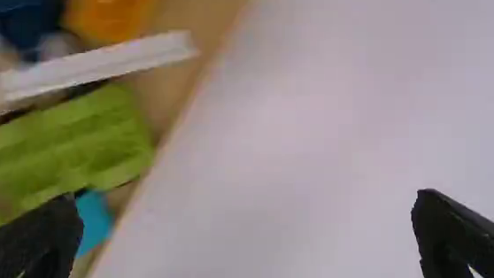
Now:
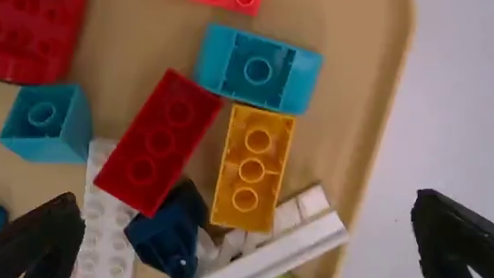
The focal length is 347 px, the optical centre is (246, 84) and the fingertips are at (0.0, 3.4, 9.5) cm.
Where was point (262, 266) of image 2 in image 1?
[105, 63]
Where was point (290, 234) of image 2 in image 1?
[136, 41]
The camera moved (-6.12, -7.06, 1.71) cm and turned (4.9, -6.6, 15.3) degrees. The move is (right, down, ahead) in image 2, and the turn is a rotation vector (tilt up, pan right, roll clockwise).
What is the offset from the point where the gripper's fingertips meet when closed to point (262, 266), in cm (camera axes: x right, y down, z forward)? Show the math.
Match in image 1: (105, 63)
Lens distortion: small
With the camera's turn undone = (105, 63) rotated by (-4.9, 6.6, -15.3) degrees = (152, 124)
Disparity in y = 124 - 266 = -142 px
Pixels from centre = 124 - 84 = 40 px
Depth = (focal length * move down - pixels from centre * move ahead) / disparity = (347 * (-7.06) - 40 * 1.71) / (-142) = (-2449.82 - 68.4) / (-142) = -2518.22 / (-142) = 17.7 cm
Right of the camera = (x - centre x) * depth / focal length = (262 - 246) * 17.7 / 347 = 0.8 cm
Down from the camera = (y - centre y) * depth / focal length = (266 - 84) * 17.7 / 347 = 9.3 cm
Offset = (right, down, depth) - fingertips = (0.8, 9.3, 17.7) - (0.0, 3.4, 9.5) = (0.8, 5.9, 8.2) cm
Would closing now pinch that exact spot? no
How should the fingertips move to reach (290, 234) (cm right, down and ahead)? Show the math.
Match in image 1: (136, 41)
Lens distortion: small
With the camera's turn undone = (136, 41) rotated by (-4.9, 6.6, -15.3) degrees = (175, 96)
Disparity in y = 96 - 234 = -138 px
Pixels from centre = 96 - 84 = 12 px
Depth = (focal length * move down - pixels from centre * move ahead) / disparity = (347 * (-7.06) - 12 * 1.71) / (-138) = (-2449.82 - 20.52) / (-138) = -2470.34 / (-138) = 17.9 cm
Right of the camera = (x - centre x) * depth / focal length = (290 - 246) * 17.9 / 347 = 2.3 cm
Down from the camera = (y - centre y) * depth / focal length = (234 - 84) * 17.9 / 347 = 7.7 cm
Offset = (right, down, depth) - fingertips = (2.3, 7.7, 17.9) - (0.0, 3.4, 9.5) = (2.3, 4.3, 8.4) cm
Would closing now pinch that exact spot? no
